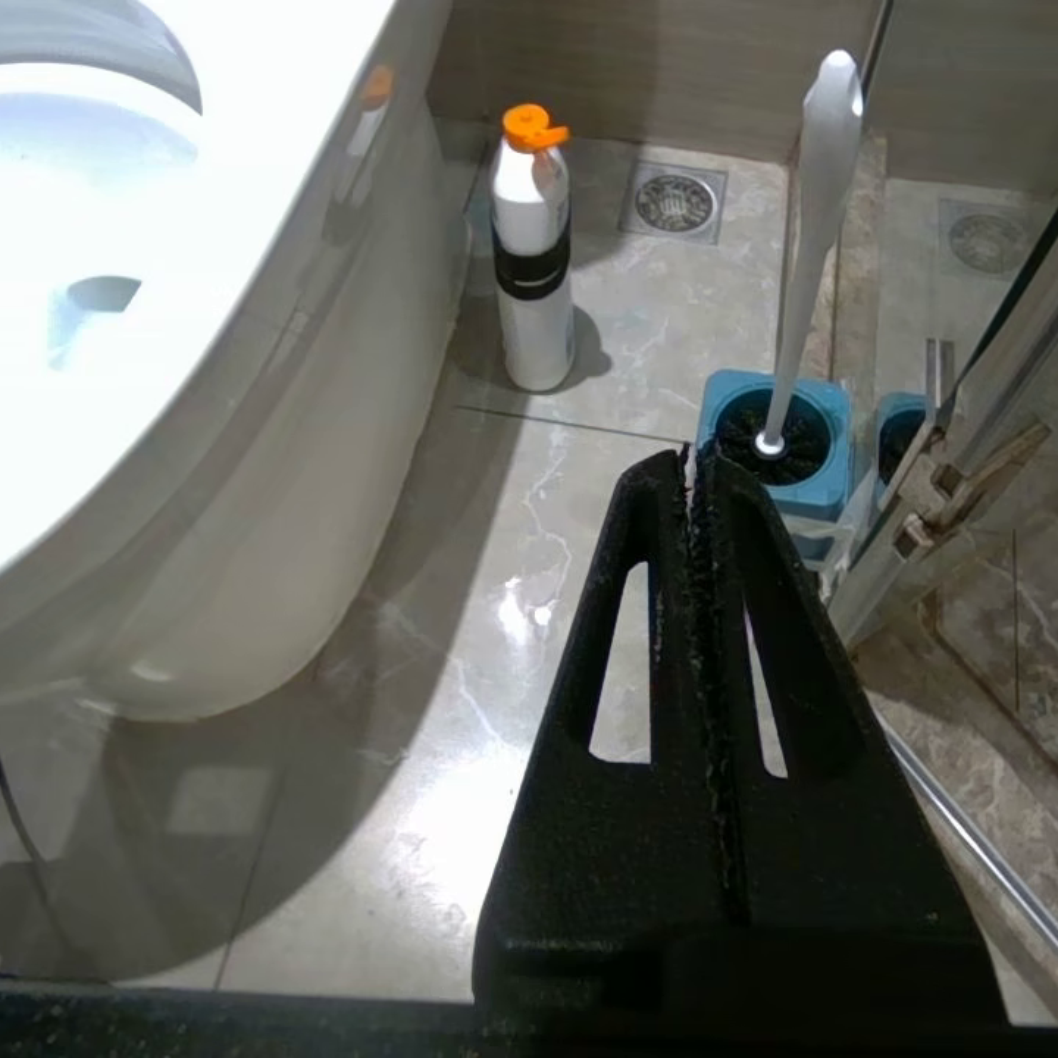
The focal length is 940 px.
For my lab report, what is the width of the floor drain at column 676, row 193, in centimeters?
9.6 centimeters wide.

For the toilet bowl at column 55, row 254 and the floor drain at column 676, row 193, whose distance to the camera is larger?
Probably the floor drain.

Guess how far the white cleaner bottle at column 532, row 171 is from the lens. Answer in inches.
Roughly 24.5 inches from the viewpoint.

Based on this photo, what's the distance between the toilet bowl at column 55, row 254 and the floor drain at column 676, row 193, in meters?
That's roughly 0.580 meters.

